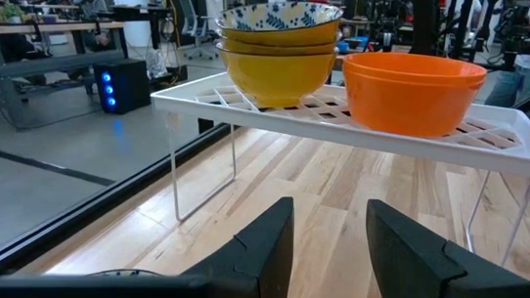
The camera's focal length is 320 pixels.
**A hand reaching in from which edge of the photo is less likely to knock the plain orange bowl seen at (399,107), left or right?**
left

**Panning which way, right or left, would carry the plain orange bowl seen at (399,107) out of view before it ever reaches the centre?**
left

